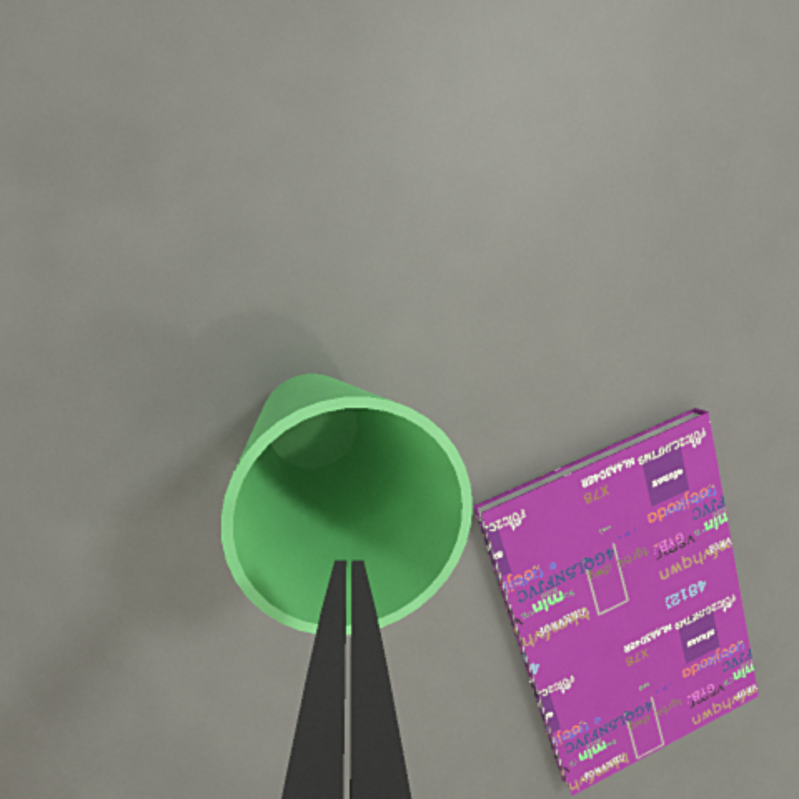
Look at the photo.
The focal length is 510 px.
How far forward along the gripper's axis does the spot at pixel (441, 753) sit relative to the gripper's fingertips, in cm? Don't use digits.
nine centimetres
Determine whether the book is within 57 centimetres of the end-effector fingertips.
yes
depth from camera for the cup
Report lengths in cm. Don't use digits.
twenty-one centimetres
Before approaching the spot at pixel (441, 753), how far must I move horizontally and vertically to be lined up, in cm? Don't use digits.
five centimetres to the right and twenty-four centimetres down
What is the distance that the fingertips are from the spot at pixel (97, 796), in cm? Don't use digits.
twenty-six centimetres
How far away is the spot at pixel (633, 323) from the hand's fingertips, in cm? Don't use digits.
twenty-four centimetres
